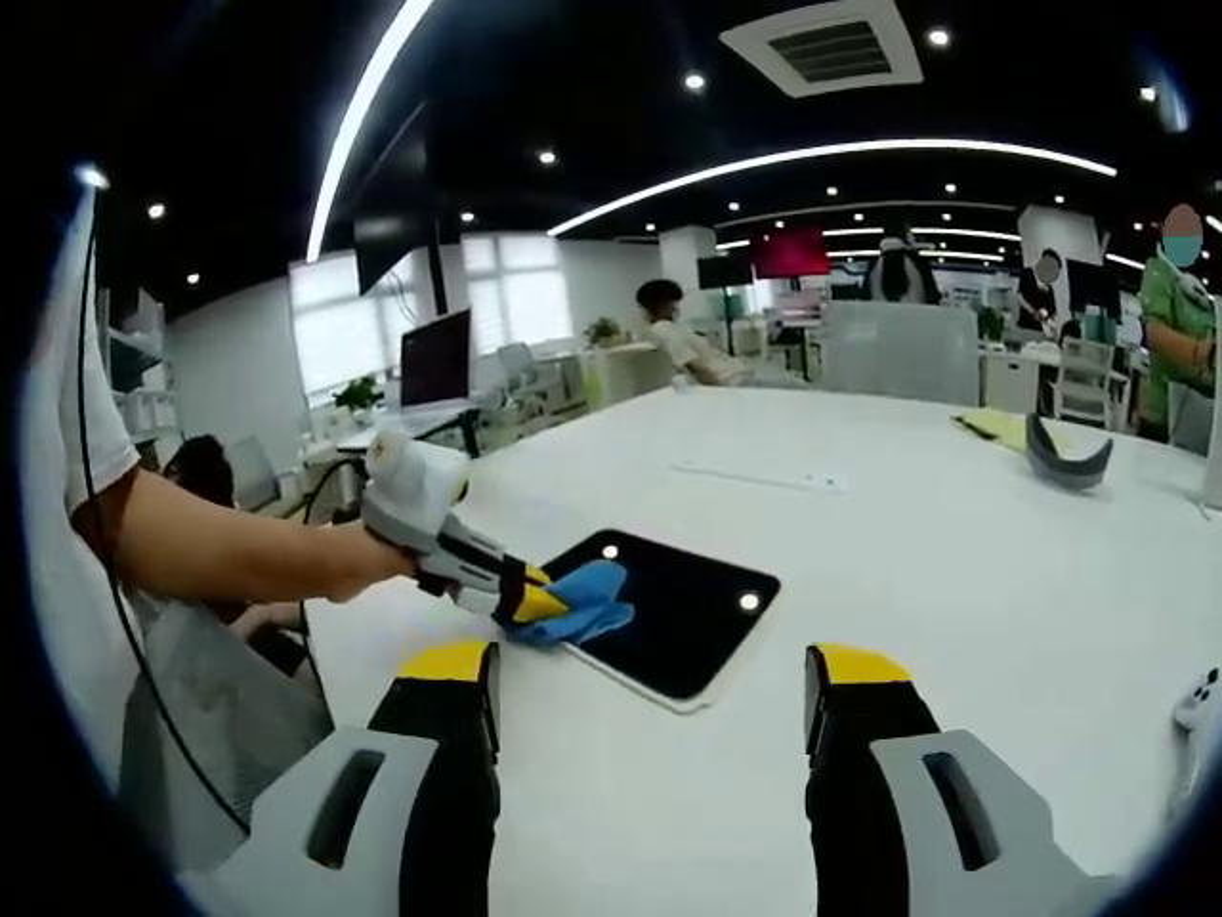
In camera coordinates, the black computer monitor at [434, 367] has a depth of ninety-three centimetres.
